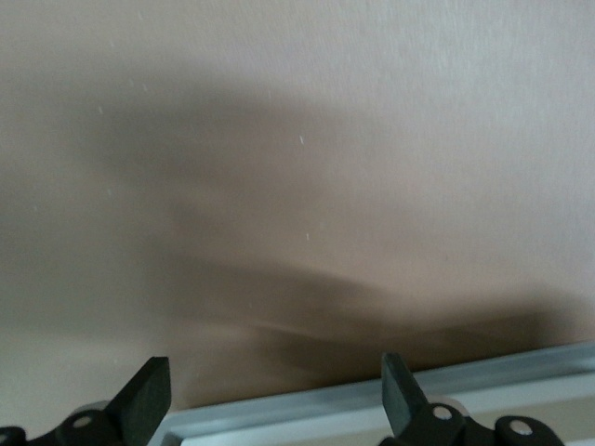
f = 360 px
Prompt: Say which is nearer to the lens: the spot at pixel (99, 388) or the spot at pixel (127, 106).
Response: the spot at pixel (127, 106)

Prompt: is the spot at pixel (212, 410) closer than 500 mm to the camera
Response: yes

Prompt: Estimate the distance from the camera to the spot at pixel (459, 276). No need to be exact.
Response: about 177 mm

